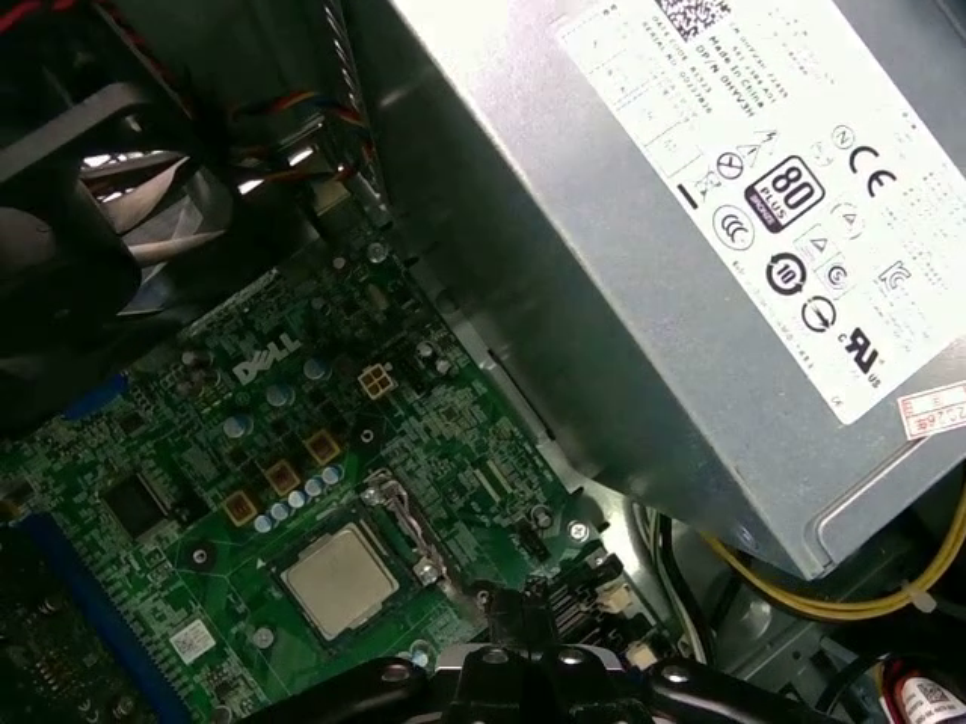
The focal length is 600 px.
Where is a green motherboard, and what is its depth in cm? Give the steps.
Pixel: (296, 496)
Opposite edges: (122, 616), (486, 379)
Size in pixels = √((486 − 122)² + (616 − 379)²) = 434 px
Actual size ≈ 15.9 cm
Distance from the camera = focal length × actual size ÷ size in pixels = 600 × 15.9 ÷ 434 = 22.0 cm
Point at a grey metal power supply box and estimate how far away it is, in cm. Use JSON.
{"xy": [686, 207], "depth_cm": 9.4}
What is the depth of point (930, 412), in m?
0.094
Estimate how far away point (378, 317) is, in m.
0.230
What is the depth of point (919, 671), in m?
0.187
